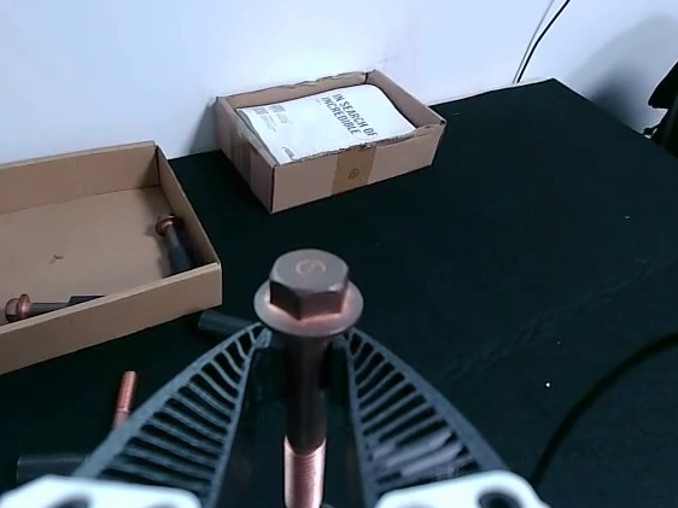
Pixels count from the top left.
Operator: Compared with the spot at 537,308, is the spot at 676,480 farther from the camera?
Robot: no
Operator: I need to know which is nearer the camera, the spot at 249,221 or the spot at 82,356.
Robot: spot at 82,356
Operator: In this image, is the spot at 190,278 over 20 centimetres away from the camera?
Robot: yes
